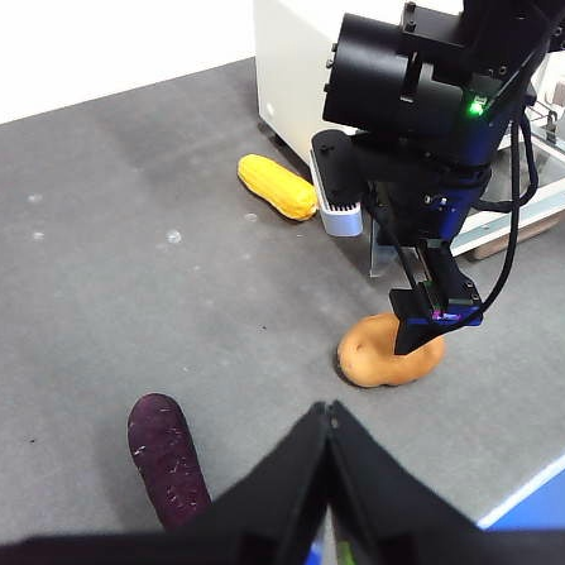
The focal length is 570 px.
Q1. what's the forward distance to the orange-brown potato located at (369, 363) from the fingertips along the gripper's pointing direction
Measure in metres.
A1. 0.334 metres.

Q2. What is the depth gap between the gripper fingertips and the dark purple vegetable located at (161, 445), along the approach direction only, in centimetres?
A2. 25.7 centimetres.

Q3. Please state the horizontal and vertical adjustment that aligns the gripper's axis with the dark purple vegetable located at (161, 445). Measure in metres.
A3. 0.124 metres left, 0.177 metres down.

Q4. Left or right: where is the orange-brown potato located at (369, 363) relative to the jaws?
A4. Right.

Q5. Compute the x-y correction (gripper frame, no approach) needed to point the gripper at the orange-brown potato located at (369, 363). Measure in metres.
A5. 0.036 metres right, 0.147 metres down.

